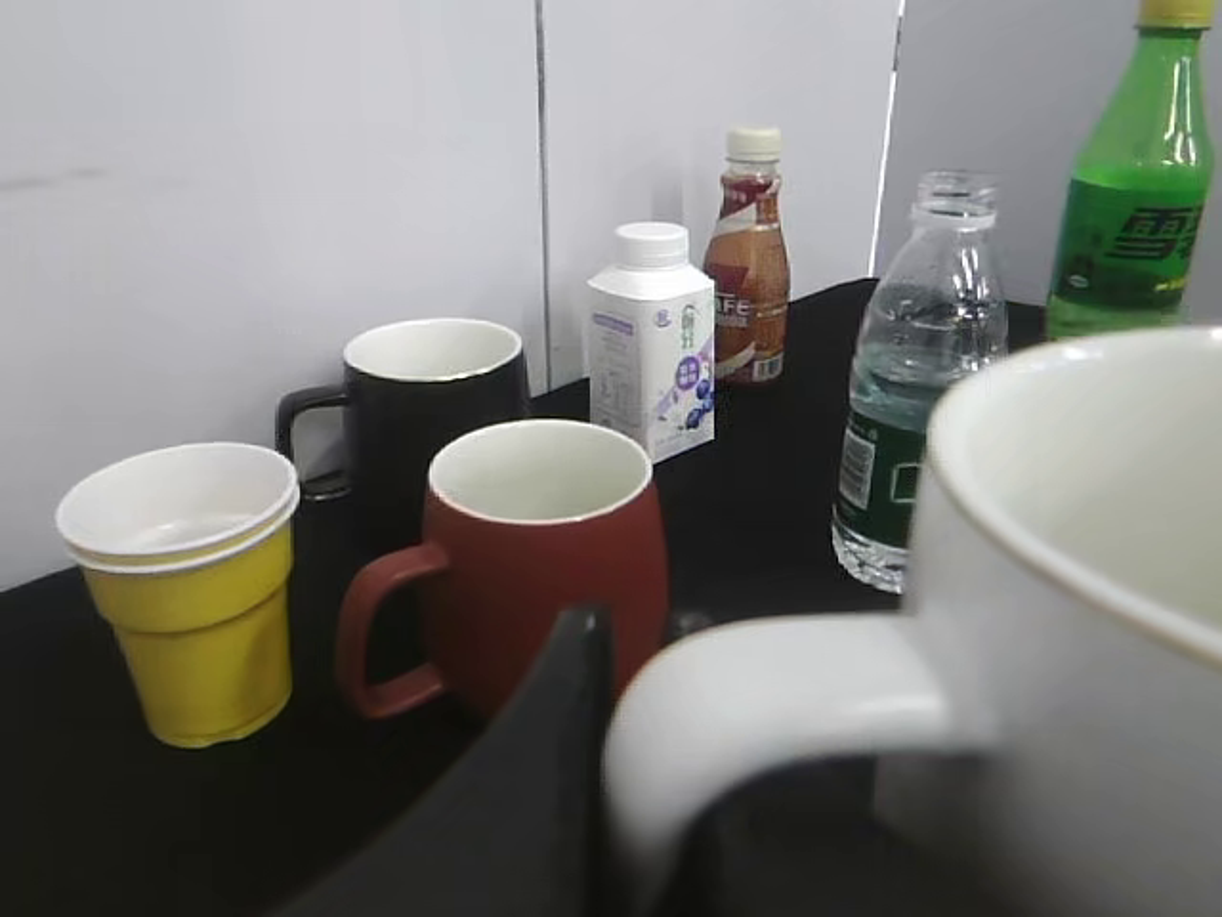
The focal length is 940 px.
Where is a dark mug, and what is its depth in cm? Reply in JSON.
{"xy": [430, 400], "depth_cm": 39.0}
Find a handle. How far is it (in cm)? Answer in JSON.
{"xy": [392, 572], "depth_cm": 28.8}
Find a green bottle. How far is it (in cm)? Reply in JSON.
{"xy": [1142, 170], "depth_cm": 45.0}
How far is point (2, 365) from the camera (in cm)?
37.5
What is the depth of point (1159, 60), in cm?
44.9
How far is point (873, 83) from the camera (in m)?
0.796
